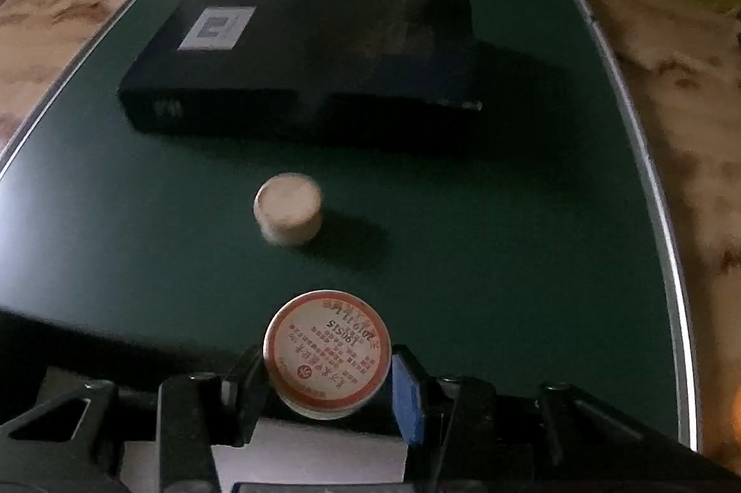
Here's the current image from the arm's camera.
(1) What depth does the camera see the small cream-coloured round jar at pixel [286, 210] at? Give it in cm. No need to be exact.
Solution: That's 28 cm.
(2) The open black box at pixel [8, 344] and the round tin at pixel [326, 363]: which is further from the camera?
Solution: Probably the open black box.
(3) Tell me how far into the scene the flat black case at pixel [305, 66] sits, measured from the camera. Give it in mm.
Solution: 312 mm from the camera.
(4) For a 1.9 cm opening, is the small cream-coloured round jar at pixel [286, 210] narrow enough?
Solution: No.
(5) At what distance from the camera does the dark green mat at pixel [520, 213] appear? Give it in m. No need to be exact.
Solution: Somewhere near 0.29 m.
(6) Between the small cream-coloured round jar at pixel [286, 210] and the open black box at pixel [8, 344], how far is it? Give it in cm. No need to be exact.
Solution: Looks like 19 cm.
